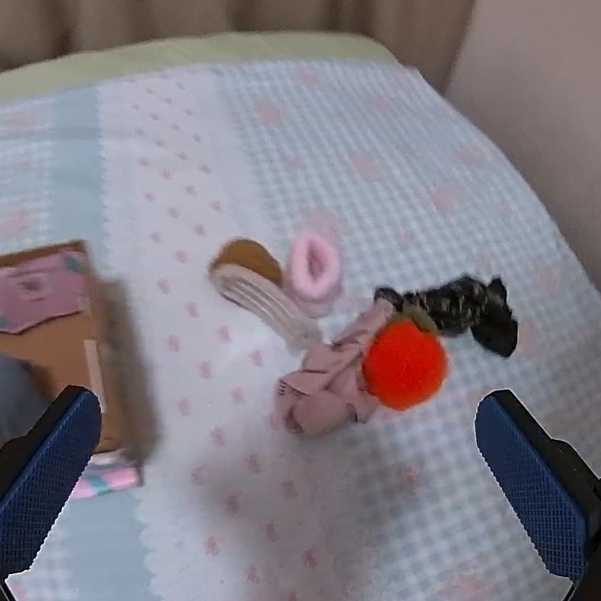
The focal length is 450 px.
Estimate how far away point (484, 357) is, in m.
0.442
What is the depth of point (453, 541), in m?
0.332
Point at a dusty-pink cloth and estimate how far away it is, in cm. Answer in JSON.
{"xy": [324, 395], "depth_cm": 37.4}
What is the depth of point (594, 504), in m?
0.061
